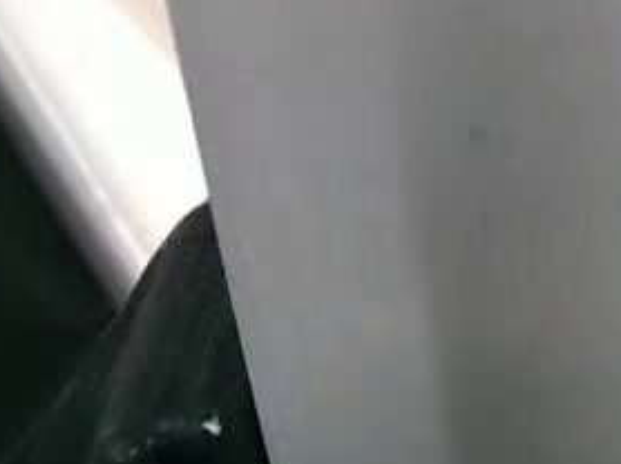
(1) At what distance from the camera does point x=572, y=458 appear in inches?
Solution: 2.2
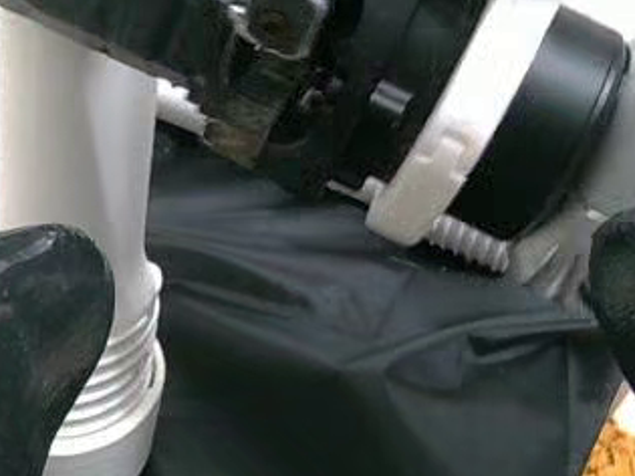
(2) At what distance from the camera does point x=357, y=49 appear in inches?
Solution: 5.0
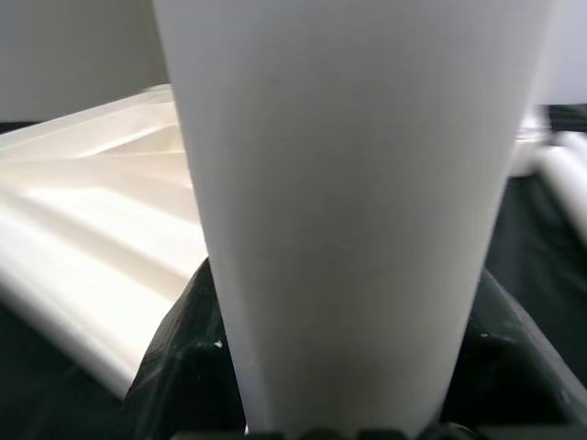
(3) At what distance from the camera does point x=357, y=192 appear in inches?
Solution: 2.0
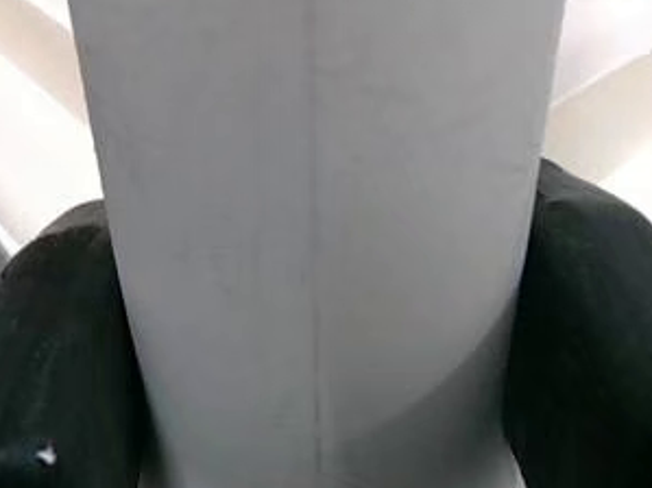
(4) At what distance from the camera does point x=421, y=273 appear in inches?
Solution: 2.5
